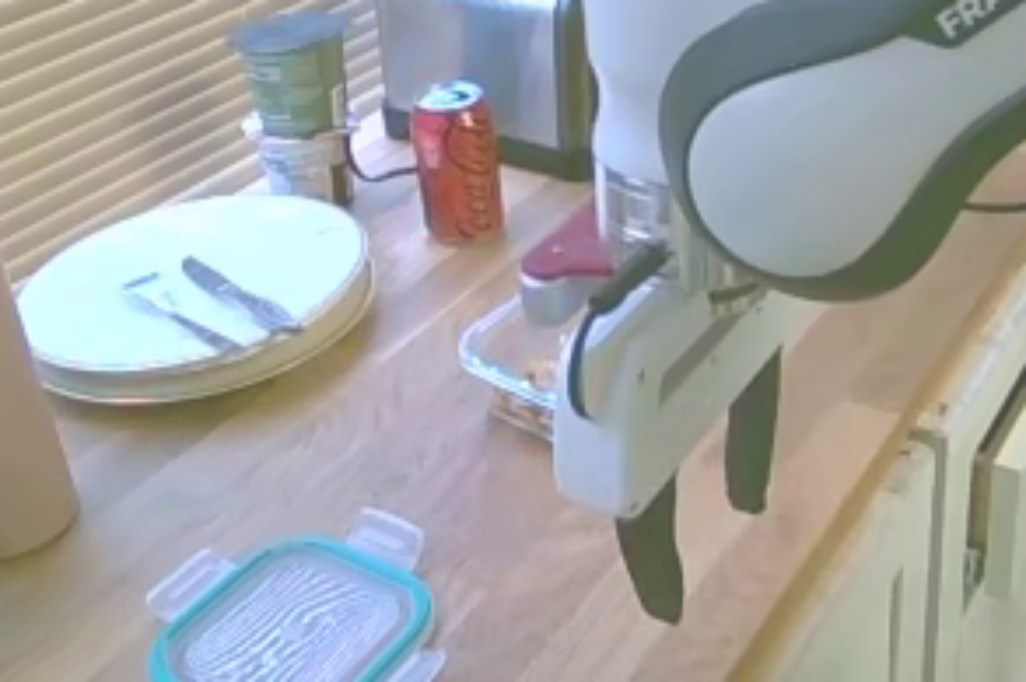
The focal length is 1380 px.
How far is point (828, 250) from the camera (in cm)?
41.4
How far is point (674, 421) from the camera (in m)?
0.564
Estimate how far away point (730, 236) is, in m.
0.428
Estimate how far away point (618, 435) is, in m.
0.527
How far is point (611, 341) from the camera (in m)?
0.530
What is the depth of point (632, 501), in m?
0.544
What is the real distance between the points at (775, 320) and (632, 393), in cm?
13.2
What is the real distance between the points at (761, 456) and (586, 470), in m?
0.163
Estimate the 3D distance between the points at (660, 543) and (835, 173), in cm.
25.6
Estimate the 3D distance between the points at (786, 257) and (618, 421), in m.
0.135
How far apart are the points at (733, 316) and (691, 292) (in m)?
0.054
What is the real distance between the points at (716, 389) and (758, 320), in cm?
4.3
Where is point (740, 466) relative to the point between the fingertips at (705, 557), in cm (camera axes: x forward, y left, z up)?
2.0, -1.9, 4.0
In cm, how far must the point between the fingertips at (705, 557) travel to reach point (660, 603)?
5.1
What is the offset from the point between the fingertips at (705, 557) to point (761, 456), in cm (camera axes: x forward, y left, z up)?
1.0, -2.8, 4.7
